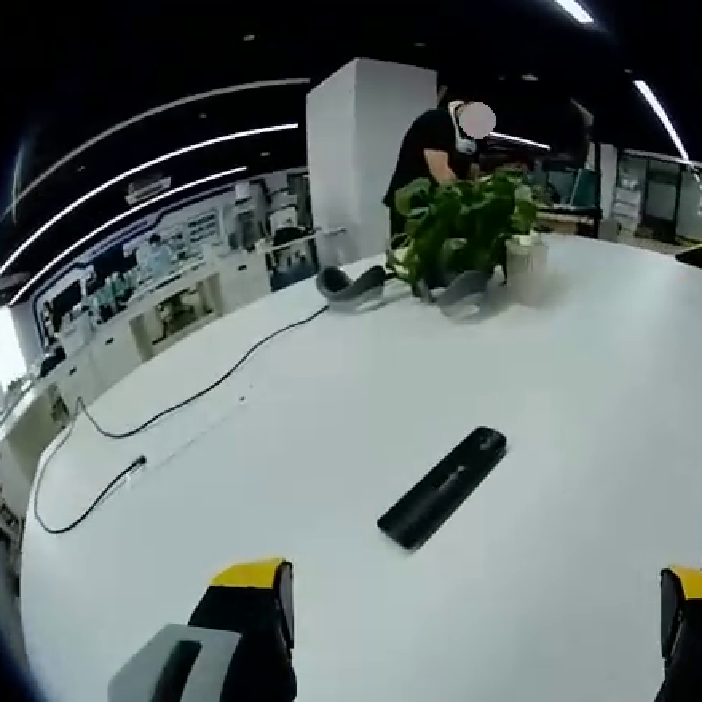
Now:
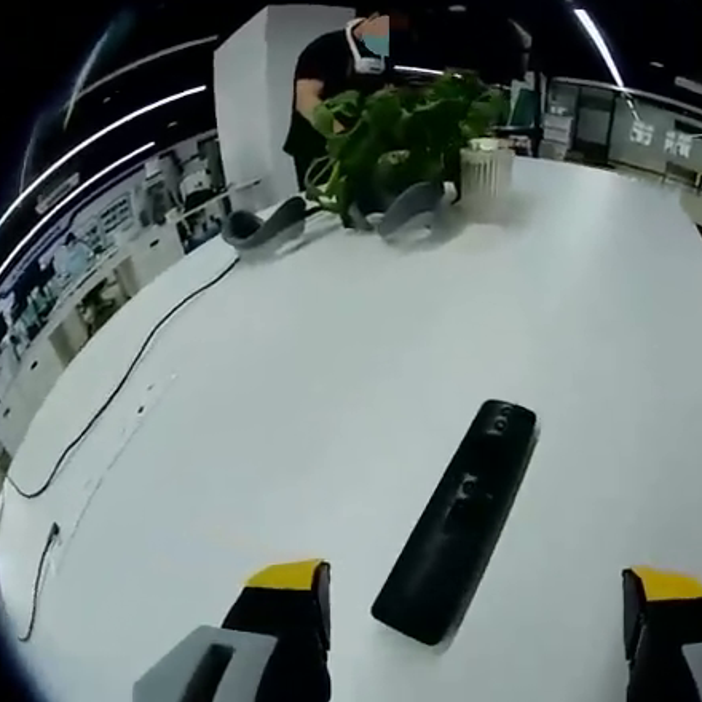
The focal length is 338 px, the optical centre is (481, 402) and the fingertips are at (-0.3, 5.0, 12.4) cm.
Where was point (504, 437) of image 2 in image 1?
[484, 450]
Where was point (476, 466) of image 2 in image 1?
[466, 462]
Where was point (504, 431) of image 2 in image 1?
[485, 446]
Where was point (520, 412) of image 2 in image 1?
[498, 436]
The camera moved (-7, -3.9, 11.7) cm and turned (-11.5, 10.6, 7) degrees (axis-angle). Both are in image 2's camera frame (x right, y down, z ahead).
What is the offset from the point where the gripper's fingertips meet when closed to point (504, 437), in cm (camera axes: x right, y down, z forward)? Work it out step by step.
Match in image 1: (484, 450)
Lens distortion: small
With the camera's turn undone = (484, 450) rotated by (11.5, -10.6, -7) degrees = (423, 385)
Disparity in x = 423 − 504 = -81 px
Pixels from centre = 423 − 481 = -58 px
Depth = (focal length × move right − pixels from centre × move ahead) / disparity = (338 × (-7) − (-58) × 11.7) / (-81) = (-2366 − (-678.6)) / (-81) = -1687.4 / (-81) = 20.8 cm
Right of the camera = (x − centre x) × depth / focal length = (504 − 481) × 20.8 / 338 = 1.4 cm
Down from the camera = (y − centre y) × depth / focal length = (437 − 402) × 20.8 / 338 = 2.2 cm
From the fingertips = (right, down, depth) − fingertips = (1.4, 2.2, 20.8) − (-0.3, 5.0, 12.4) = (1.7, -2.8, 8.4) cm
Between the fingers? no
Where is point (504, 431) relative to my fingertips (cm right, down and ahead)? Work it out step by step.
Match in image 1: (485, 446)
Lens distortion: small
With the camera's turn undone = (485, 446) rotated by (11.5, -10.6, -7) degrees = (423, 381)
Disparity in x = 423 − 504 = -81 px
Pixels from centre = 423 − 481 = -58 px
Depth = (focal length × move right − pixels from centre × move ahead) / disparity = (338 × (-7) − (-58) × 11.7) / (-81) = (-2366 − (-678.6)) / (-81) = -1687.4 / (-81) = 20.8 cm
Right of the camera = (x − centre x) × depth / focal length = (504 − 481) × 20.8 / 338 = 1.4 cm
Down from the camera = (y − centre y) × depth / focal length = (431 − 402) × 20.8 / 338 = 1.8 cm
From the fingertips = (right, down, depth) − fingertips = (1.4, 1.8, 20.8) − (-0.3, 5.0, 12.4) = (1.7, -3.2, 8.4) cm
Between the fingers? no
